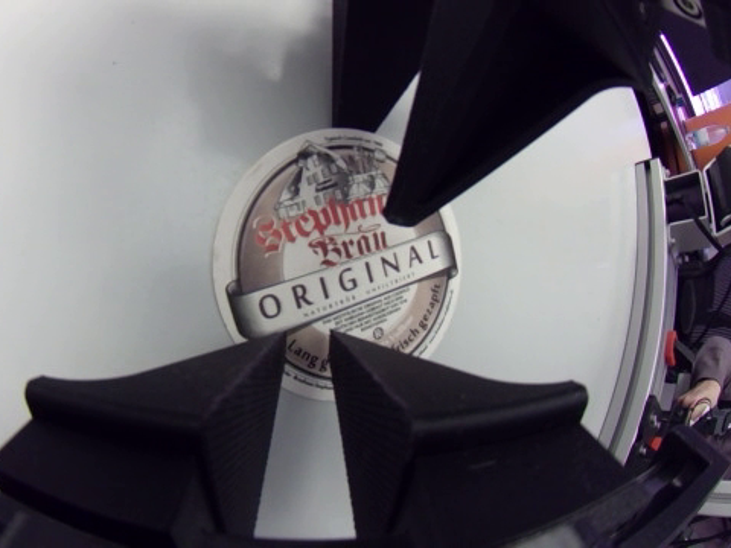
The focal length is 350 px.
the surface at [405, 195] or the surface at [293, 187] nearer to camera the surface at [405, 195]
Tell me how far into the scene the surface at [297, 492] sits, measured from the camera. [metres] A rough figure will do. roughly 0.11 meters
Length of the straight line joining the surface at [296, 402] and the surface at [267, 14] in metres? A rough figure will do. roughly 0.16 meters
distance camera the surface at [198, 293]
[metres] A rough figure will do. roughly 0.10 meters
